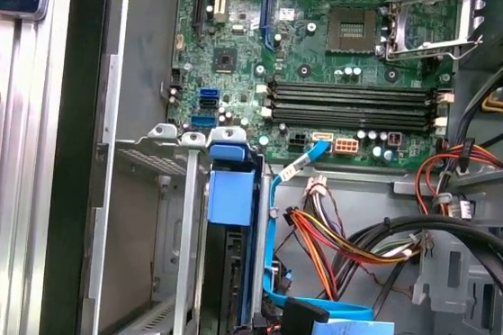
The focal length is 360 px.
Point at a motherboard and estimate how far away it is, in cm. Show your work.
Position in the image: (291, 67)
Edge pixels: (171, 80), (451, 80)
Size in pixels = 451 - 171 = 280 px
Actual size ≈ 24.2 cm
Depth = focal length × actual size / size in pixels = 360 × 24.2 / 280 = 31.1 cm
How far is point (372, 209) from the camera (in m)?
0.316
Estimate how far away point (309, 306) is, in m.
0.128
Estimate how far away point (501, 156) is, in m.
0.302
